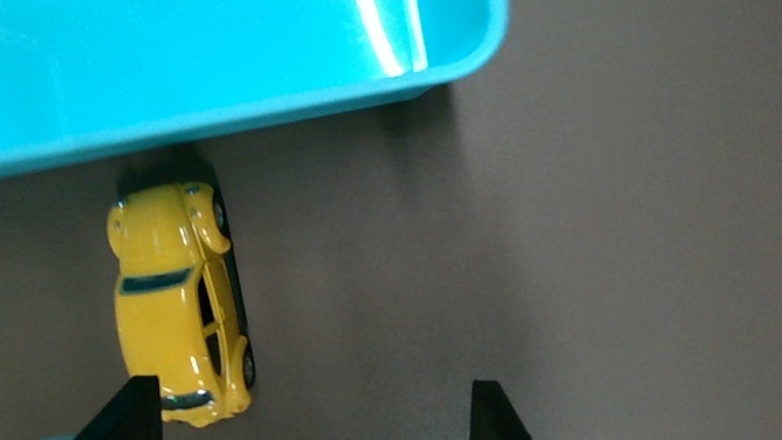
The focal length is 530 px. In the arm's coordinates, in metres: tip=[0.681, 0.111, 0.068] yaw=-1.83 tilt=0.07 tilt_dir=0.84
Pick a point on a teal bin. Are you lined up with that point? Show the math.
Teal bin: pixel (105, 17)
Going straight down, the gripper lands at: (337, 339)
Offset right in the image: about -0.100 m
Offset up in the image: about 0.145 m
Image right, in the arm's axes = (cos(yaw), sin(yaw)) = (cos(-1.83), sin(-1.83)) = (-0.256, -0.967)
Image up, in the arm's axes = (-sin(yaw), cos(yaw)) = (0.967, -0.256)
Move = offset right * image right + offset up * image up = -0.100 * (-0.256, -0.967) + 0.145 * (0.967, -0.256) = (0.166, 0.060) m
New position = tip + move = (0.681, 0.111) + (0.166, 0.060) = (0.847, 0.171) m
Distance to move = sqrt(0.166^2 + 0.060^2) = 0.177 m
Lined up (within 0.02 m)? 0.177 >= 0.02, so no
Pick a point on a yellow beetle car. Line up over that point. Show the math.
Yellow beetle car: pixel (180, 316)
Going straight down, the gripper lands at: (337, 339)
Offset right in the image: about -0.059 m
Offset up in the image: about 0.020 m
Image right, in the arm's axes = (cos(yaw), sin(yaw)) = (cos(-1.83), sin(-1.83)) = (-0.256, -0.967)
Image up, in the arm's axes = (-sin(yaw), cos(yaw)) = (0.967, -0.256)
Move = offset right * image right + offset up * image up = -0.059 * (-0.256, -0.967) + 0.020 * (0.967, -0.256) = (0.034, 0.052) m
New position = tip + move = (0.681, 0.111) + (0.034, 0.052) = (0.715, 0.163) m
Distance to move = sqrt(0.034^2 + 0.052^2) = 0.062 m
Already lined up (within 0.02 m)? 0.062 >= 0.02, so no
